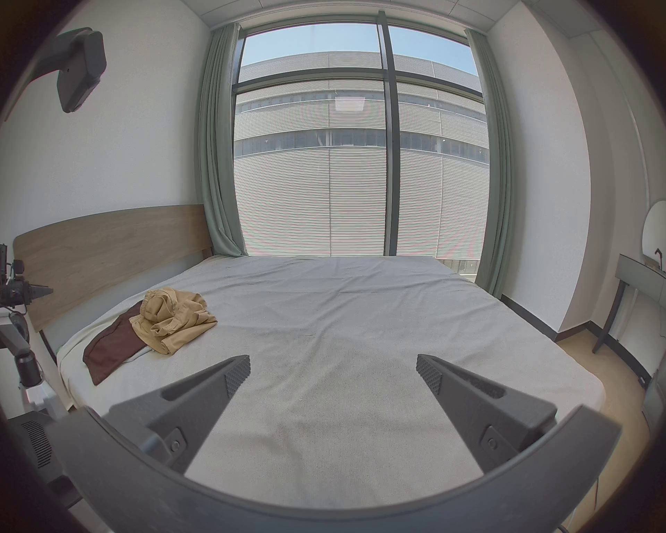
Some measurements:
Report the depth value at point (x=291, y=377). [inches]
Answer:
14.7
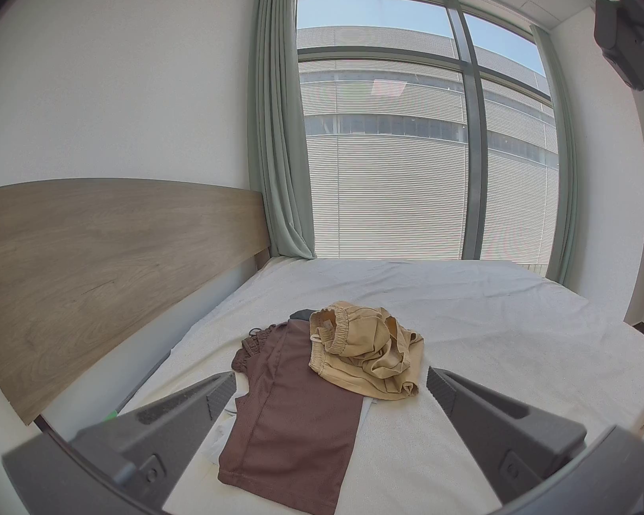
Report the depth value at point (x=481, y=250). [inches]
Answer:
54.7
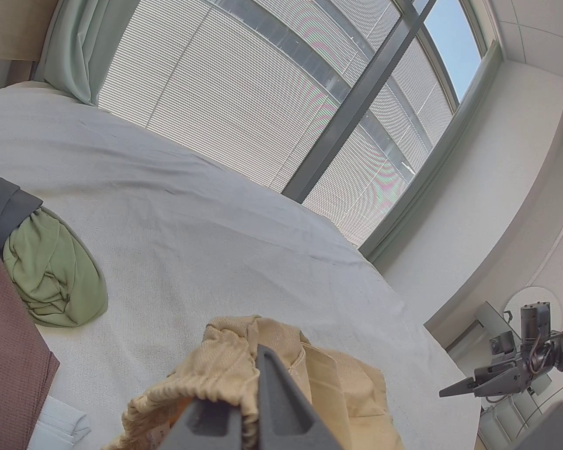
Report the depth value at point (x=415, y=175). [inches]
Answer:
73.7
